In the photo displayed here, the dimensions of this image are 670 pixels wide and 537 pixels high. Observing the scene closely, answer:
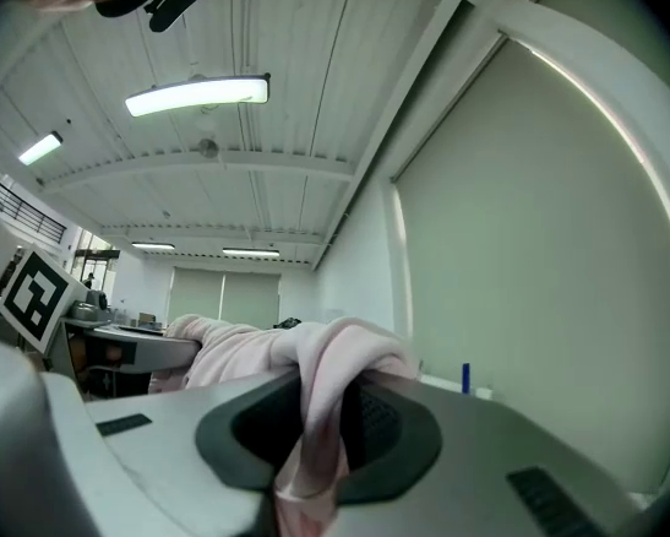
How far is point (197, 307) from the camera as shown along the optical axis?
13.749 feet

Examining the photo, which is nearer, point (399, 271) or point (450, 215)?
point (450, 215)

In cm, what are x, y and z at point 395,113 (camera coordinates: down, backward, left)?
(-125.8, -124.4, -50.5)

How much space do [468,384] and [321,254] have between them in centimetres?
366.8

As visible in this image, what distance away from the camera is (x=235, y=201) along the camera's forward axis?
2558 millimetres

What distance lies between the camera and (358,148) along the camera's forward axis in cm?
182.4

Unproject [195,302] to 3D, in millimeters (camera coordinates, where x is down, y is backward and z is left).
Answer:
(897, -4202, 3774)

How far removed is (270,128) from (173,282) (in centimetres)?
503.9

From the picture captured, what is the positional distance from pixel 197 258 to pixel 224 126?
422.1cm

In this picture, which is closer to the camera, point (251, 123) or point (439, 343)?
point (439, 343)

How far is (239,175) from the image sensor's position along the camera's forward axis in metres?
2.068

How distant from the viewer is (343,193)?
2.475 m

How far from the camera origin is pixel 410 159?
1.504 metres

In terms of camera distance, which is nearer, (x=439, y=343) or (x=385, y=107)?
(x=439, y=343)

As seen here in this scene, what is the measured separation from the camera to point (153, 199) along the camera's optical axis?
7.028 ft

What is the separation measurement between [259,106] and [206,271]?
464.9cm

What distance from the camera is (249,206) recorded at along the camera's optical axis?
271.5 cm

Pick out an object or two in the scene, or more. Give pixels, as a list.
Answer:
- cloth (311,428)
